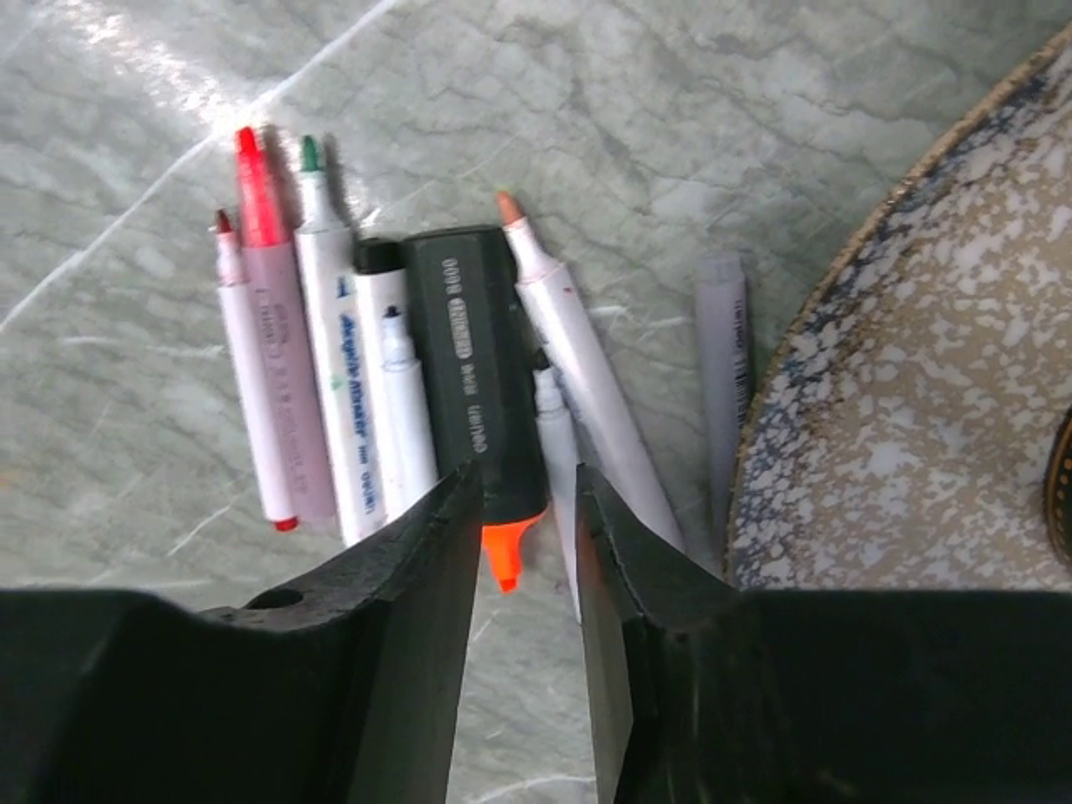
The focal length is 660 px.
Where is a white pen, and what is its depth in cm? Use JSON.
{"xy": [240, 319], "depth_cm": 16.1}
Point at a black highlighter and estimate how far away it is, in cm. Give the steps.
Position in the image: (459, 268)
Endpoints: (431, 417), (532, 401)
Apparent span = √((532 - 431)² + (417 - 401)²) = 102 px
Physical span ≈ 2.5 cm
Distance = focal length · physical span / apparent span = 660 · 2.5 / 102 = 16.2 cm
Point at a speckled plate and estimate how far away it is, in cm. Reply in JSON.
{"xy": [913, 401], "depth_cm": 15.4}
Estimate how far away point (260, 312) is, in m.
0.158
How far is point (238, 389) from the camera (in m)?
0.178
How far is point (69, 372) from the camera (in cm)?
18.0
